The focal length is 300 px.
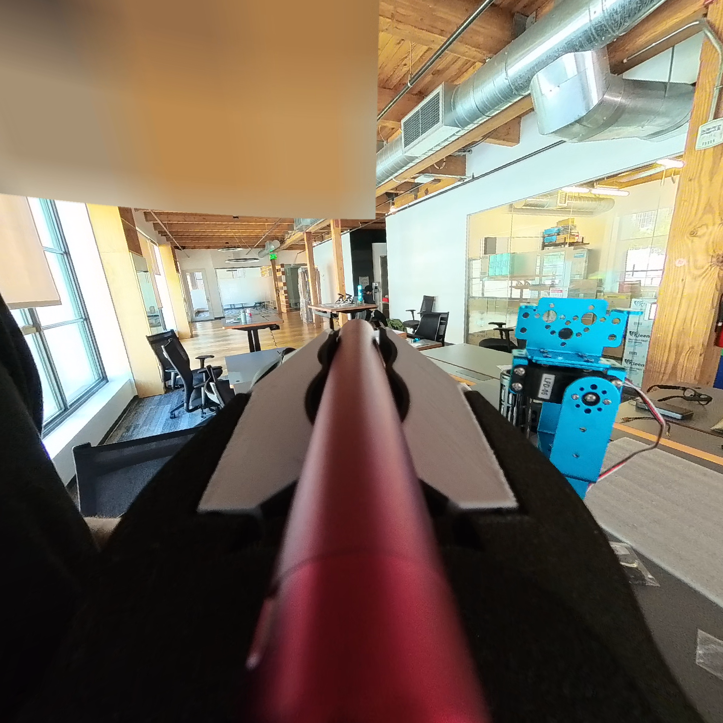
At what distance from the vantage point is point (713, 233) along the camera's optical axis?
1796mm

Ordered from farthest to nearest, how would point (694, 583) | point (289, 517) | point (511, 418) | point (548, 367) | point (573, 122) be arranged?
point (573, 122) → point (511, 418) → point (694, 583) → point (548, 367) → point (289, 517)

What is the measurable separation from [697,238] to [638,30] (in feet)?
4.556

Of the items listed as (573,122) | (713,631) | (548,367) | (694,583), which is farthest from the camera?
(573,122)

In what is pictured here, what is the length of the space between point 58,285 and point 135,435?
6.583 feet

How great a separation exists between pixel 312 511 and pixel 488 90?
3.411m

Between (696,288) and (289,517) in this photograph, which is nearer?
(289,517)

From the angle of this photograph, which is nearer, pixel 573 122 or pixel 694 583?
pixel 694 583

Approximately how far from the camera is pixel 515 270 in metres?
4.752

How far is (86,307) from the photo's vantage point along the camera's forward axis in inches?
151.60

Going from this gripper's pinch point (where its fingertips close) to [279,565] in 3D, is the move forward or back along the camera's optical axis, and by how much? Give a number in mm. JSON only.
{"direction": "back", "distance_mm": 102}

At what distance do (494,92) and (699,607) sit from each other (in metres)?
3.272

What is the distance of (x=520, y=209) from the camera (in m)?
4.519

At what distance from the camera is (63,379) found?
3.268 meters

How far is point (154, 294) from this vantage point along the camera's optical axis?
495.0 cm

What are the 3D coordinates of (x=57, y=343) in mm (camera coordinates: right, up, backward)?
(-3261, 196, -3249)

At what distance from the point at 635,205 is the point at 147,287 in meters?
6.304

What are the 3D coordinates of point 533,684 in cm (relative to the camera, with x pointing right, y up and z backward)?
(2.2, -4.1, -3.9)

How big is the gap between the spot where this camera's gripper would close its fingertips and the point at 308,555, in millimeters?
114

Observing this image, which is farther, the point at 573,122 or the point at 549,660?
the point at 573,122

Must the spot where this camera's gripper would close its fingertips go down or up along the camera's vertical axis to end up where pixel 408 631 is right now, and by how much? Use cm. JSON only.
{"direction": "down", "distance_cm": 5.3}

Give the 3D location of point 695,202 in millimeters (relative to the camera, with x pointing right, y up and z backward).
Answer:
(2027, 965, -1840)

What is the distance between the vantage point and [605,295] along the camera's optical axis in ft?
12.250

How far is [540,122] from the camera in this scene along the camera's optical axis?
2.333m

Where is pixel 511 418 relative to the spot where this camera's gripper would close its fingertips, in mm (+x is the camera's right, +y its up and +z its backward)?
(266, -116, -383)

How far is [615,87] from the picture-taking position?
6.802 feet

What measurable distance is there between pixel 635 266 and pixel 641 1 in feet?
8.372
